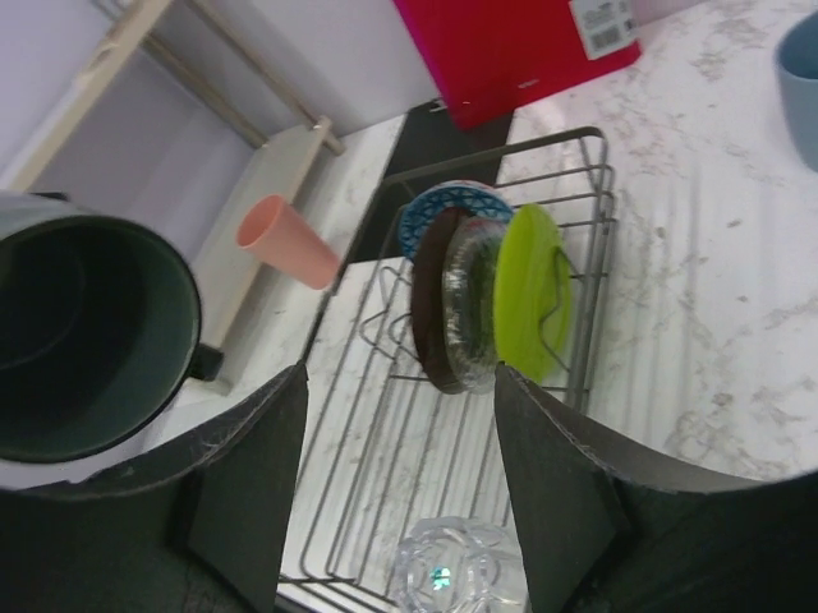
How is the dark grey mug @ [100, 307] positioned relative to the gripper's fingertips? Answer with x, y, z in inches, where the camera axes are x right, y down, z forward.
(-5.5, -0.8, 3.2)
